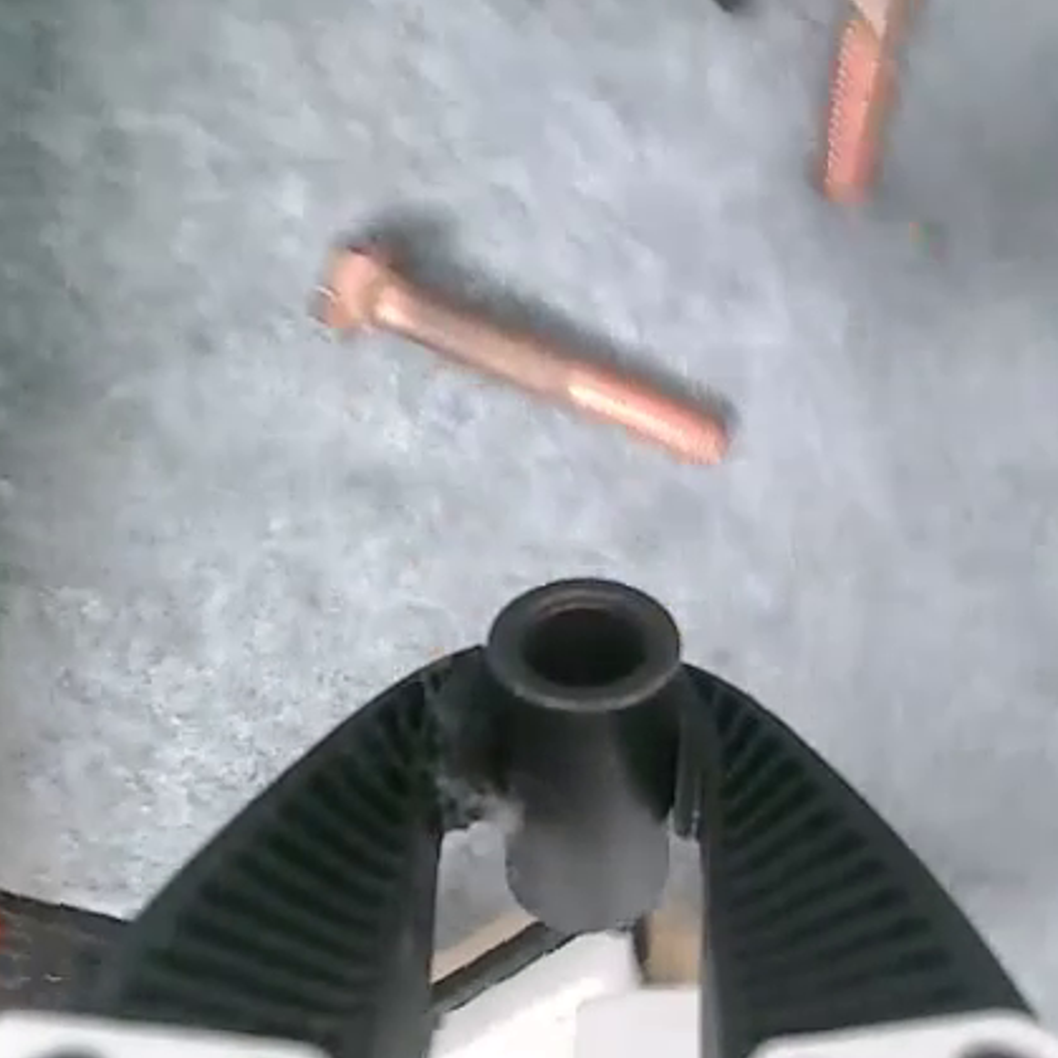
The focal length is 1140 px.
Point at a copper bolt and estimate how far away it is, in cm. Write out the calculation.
Position in the image: (364, 291)
Edges: (327, 279), (724, 428)
Size in the image = √((724 − 327)² + (428 − 279)²) = 424 px
Real size ≈ 7.3 cm
Distance from the camera = focal length × real size ÷ size in the image = 1140 × 7.3 ÷ 424 = 19.6 cm
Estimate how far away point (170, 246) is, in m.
0.199
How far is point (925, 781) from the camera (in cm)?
24.8
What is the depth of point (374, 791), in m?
0.105
